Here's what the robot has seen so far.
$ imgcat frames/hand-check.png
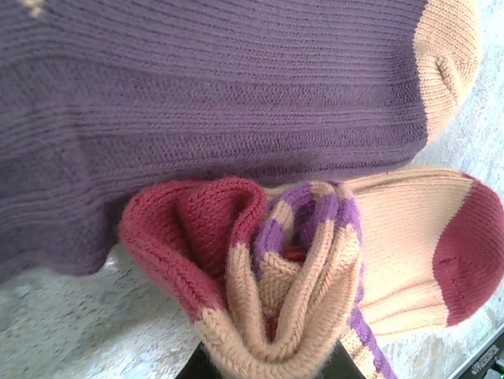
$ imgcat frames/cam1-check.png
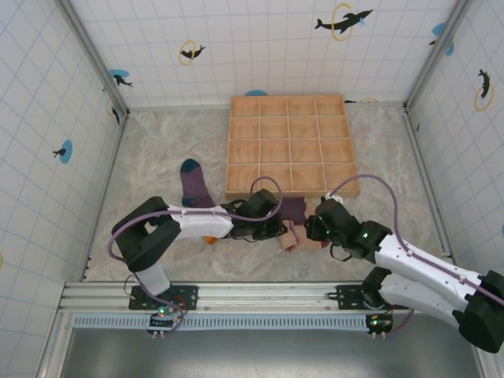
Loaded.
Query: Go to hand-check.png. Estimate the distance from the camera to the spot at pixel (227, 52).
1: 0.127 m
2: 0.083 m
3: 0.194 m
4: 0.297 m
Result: 2
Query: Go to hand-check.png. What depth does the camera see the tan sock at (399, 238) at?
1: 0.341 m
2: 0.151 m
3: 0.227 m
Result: 2
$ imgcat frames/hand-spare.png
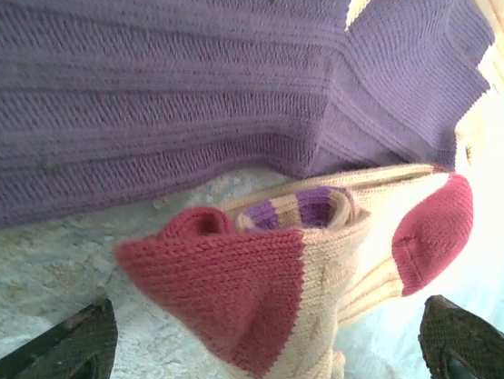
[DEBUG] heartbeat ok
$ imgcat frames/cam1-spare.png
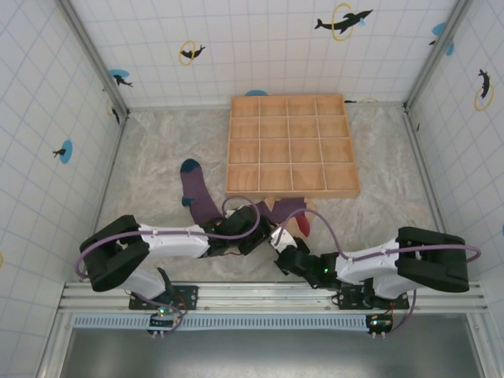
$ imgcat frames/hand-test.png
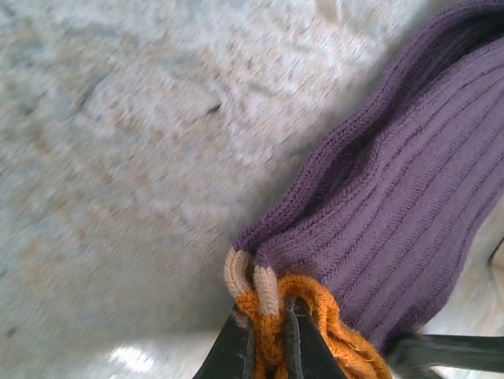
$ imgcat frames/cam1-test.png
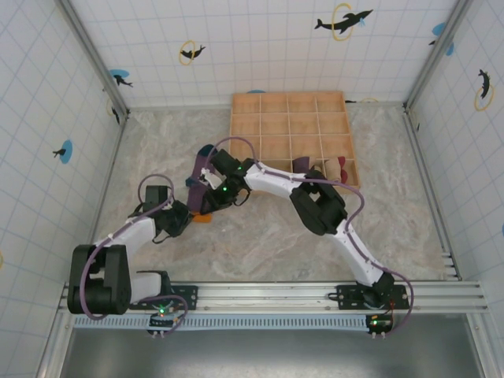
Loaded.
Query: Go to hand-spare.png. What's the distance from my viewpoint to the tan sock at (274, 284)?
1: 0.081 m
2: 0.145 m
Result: 1
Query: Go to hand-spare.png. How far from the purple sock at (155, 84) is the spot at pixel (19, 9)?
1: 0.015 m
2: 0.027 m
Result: 2
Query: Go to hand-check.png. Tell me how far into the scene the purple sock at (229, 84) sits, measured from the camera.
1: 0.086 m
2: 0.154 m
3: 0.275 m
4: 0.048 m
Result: 1
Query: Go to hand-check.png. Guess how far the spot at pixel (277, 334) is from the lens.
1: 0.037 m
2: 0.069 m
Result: 2
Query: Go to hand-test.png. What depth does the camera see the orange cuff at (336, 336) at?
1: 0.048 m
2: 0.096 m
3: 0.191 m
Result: 2
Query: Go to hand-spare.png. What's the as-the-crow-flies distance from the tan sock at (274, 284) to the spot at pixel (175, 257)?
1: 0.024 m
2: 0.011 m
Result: 1
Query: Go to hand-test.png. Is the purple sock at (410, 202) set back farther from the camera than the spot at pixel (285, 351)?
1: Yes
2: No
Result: 1
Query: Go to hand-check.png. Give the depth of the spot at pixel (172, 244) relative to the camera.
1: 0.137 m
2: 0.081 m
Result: 2
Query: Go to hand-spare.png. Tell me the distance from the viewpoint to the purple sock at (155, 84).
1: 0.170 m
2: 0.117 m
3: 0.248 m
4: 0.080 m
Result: 4
